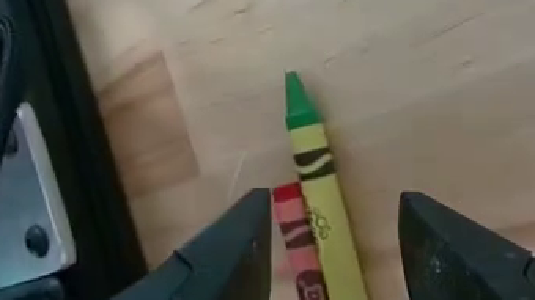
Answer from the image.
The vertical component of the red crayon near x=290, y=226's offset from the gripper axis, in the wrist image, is 1.0 cm down.
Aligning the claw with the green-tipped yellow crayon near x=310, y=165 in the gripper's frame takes 0.6 cm left and 0.6 cm up.
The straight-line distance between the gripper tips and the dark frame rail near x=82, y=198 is 8.2 cm.
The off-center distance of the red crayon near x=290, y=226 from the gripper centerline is 1.0 cm left.
